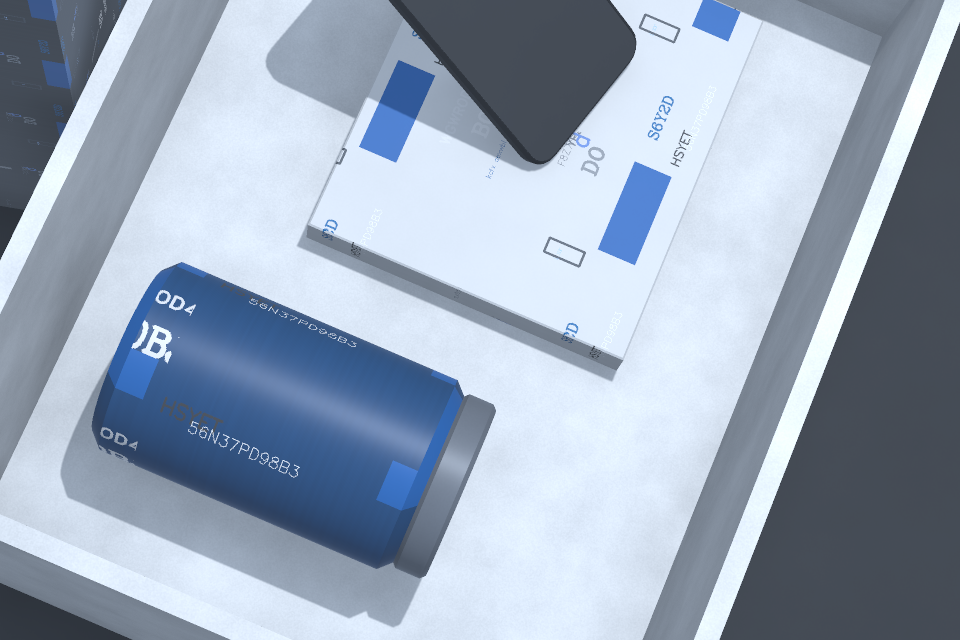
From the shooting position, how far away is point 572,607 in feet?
3.538

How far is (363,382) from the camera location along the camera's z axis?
100.9 centimetres

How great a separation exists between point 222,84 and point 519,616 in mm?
274

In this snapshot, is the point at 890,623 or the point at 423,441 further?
the point at 890,623

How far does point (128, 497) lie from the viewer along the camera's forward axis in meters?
1.072

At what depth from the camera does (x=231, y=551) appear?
42.13 inches

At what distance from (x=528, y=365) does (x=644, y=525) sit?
0.087 m

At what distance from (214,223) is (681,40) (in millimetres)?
226

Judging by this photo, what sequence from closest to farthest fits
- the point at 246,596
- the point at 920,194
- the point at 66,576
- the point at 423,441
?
the point at 66,576 → the point at 423,441 → the point at 246,596 → the point at 920,194

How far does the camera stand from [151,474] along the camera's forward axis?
3.526 ft

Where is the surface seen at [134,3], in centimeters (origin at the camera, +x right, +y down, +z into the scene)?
(-13.2, -12.1, 94.9)

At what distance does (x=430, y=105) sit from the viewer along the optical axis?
3.617 feet

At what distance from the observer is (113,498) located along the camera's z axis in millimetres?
1071

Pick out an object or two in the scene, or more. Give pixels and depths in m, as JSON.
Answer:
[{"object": "jar", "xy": [290, 420], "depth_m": 0.999}]

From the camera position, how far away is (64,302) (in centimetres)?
103.9

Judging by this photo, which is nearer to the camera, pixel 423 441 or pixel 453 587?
pixel 423 441

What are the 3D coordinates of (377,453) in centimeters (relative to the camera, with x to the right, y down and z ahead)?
(-4.1, 5.4, 99.9)

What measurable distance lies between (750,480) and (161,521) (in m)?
0.273
